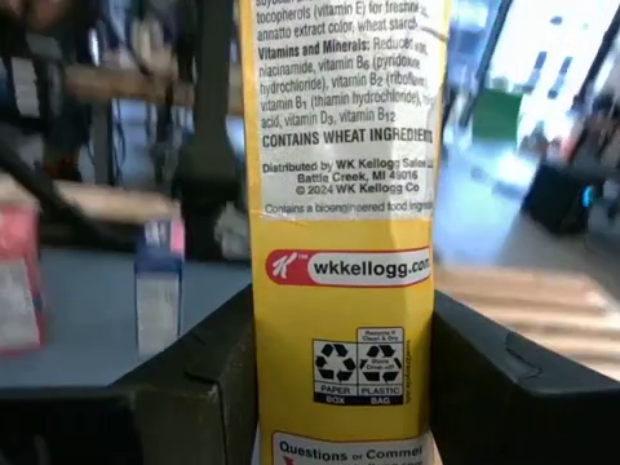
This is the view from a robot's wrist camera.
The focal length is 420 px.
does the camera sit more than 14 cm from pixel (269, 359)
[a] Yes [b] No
b
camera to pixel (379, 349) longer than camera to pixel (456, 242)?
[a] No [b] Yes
a
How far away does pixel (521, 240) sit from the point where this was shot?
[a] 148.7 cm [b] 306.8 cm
b
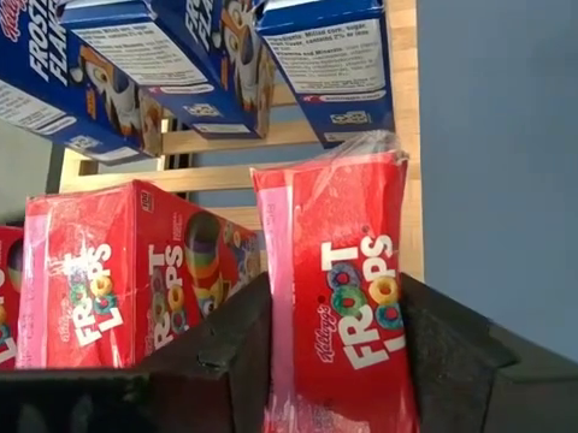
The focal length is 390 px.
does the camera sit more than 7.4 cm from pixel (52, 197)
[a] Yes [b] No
a
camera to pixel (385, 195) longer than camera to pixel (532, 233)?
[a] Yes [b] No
b
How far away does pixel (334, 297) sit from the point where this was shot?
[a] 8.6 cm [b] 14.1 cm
a
